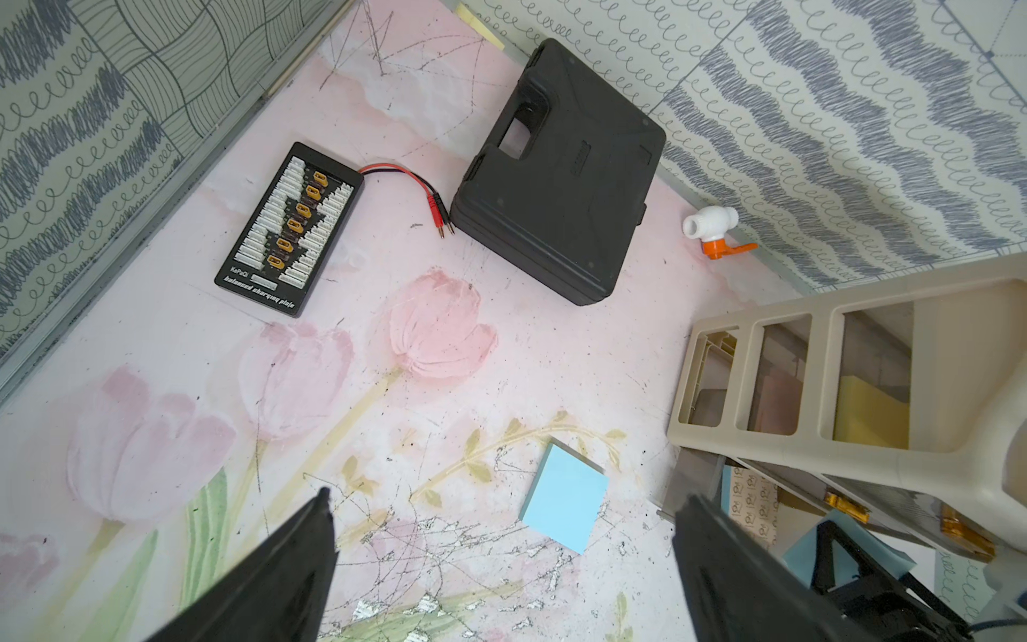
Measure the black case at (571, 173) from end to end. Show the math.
Actual span ≈ 23.2 cm
Endpoints: (519, 267), (618, 91)
Span in the image = √((618 − 519)² + (267 − 91)²) = 202 px
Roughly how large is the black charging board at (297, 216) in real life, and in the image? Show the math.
Actual span ≈ 14.2 cm
Endpoints: (255, 300), (328, 156)
Span in the image = √((328 − 255)² + (300 − 156)²) = 161 px
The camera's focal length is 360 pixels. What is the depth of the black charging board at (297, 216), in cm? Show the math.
Distance = focal length × actual span ÷ span in the image = 360 × 14.2 ÷ 161 = 31.8 cm
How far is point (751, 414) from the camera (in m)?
0.36
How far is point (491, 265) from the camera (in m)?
0.40
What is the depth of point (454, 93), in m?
0.42
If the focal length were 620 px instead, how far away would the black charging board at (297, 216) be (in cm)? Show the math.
Distance = focal length × actual span ÷ span in the image = 620 × 14.2 ÷ 161 = 54.7 cm
